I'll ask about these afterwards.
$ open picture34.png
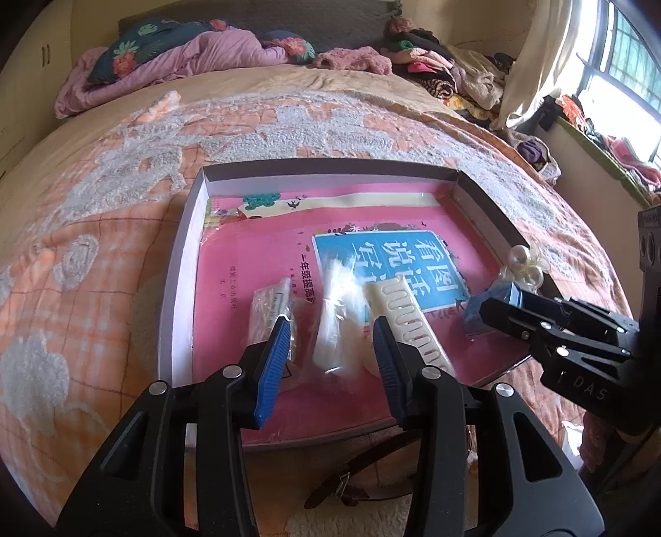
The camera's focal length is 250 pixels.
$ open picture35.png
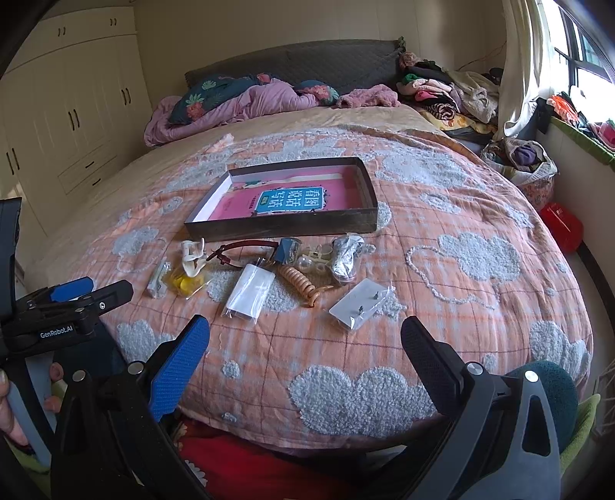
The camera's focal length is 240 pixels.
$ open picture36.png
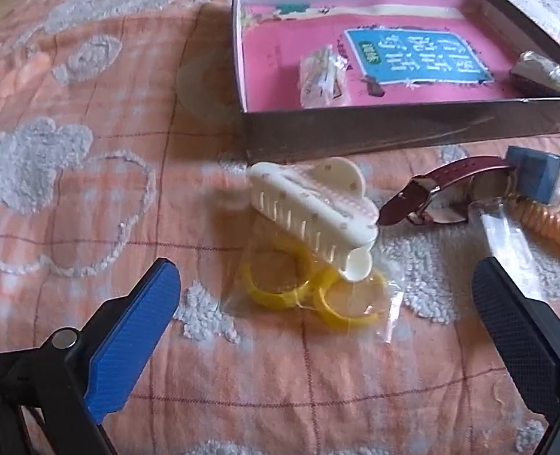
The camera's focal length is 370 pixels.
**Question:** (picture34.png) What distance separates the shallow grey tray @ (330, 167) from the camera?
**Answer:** I'd say 0.247 metres.

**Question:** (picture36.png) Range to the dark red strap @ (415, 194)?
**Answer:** 0.175 metres.

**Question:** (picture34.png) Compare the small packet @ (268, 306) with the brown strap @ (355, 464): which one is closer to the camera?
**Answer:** The brown strap is the nearer one.

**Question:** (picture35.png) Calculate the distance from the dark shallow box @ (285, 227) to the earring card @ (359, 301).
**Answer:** Straight line: 0.155 metres.

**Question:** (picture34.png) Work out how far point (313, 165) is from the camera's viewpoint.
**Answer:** I'd estimate 0.241 metres.

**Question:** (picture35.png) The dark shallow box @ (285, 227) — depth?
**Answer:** That's 0.338 metres.

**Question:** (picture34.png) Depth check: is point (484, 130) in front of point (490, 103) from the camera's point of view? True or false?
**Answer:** true

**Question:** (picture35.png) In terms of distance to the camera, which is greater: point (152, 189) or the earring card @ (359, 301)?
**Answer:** point (152, 189)

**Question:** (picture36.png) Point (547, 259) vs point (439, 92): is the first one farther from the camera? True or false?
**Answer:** false

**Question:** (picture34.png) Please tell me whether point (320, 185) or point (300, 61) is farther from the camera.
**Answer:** Point (300, 61) is the more distant one.

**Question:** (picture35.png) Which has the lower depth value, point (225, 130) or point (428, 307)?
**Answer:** The nearer one is point (428, 307).

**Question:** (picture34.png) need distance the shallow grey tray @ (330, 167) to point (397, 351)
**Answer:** Close to 0.206 metres.

